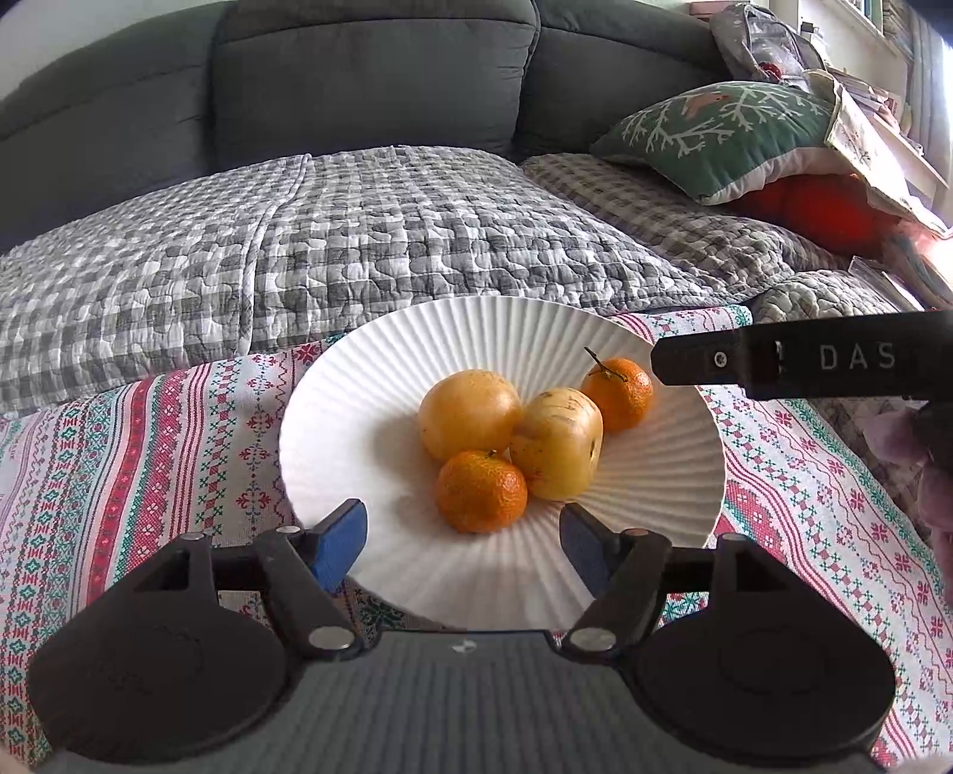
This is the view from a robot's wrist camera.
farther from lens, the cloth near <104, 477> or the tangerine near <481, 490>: The cloth.
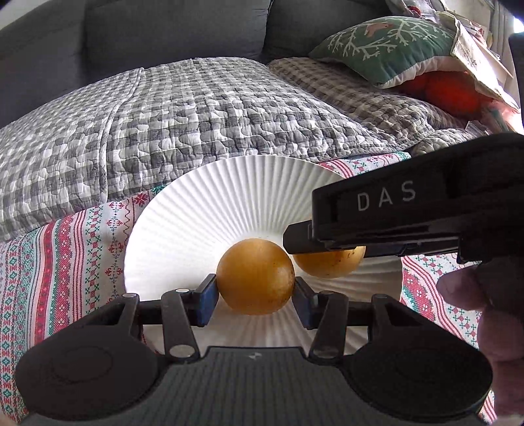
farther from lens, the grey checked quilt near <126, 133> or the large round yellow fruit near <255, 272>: The grey checked quilt.
